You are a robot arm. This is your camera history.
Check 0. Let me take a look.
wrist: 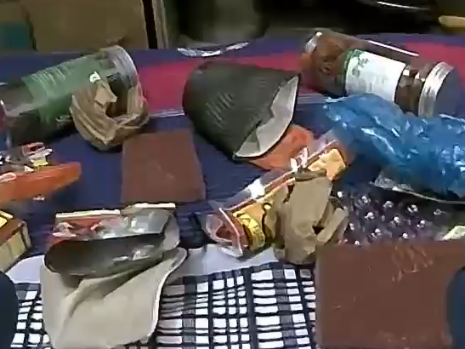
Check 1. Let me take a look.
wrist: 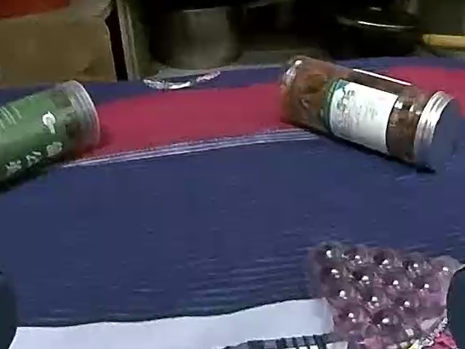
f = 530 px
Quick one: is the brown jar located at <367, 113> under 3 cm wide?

no

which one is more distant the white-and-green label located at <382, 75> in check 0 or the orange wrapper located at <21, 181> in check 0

The white-and-green label is further away.

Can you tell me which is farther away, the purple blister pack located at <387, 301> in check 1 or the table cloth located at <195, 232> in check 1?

The more distant is the table cloth.

